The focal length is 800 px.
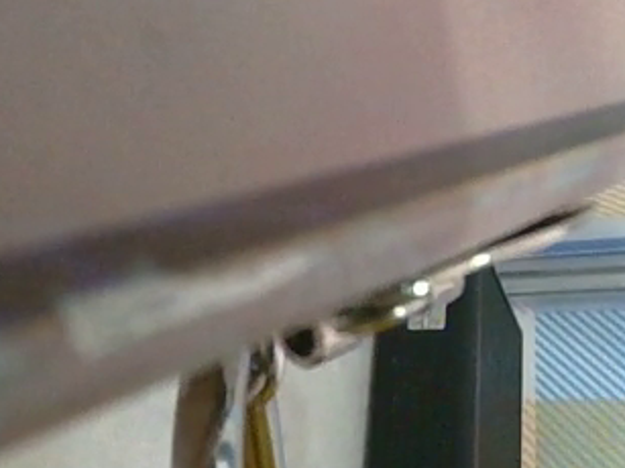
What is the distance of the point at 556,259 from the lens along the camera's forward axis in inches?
30.91

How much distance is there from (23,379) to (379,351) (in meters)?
0.489

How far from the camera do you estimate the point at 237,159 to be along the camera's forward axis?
45 millimetres

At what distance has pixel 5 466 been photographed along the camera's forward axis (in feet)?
0.660

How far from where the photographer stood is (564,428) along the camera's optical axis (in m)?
0.738

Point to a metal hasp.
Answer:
(404, 298)

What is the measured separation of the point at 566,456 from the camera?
72.5cm

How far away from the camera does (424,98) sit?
0.183 feet

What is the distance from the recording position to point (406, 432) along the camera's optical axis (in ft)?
1.588

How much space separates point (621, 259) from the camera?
0.765 metres

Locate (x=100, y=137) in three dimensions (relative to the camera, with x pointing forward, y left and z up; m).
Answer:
(0.041, 0.011, 0.005)

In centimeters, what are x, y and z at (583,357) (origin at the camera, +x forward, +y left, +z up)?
(76.3, -25.7, -11.8)

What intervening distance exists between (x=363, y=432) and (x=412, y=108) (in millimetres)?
457

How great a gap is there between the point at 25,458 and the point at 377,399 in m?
0.319
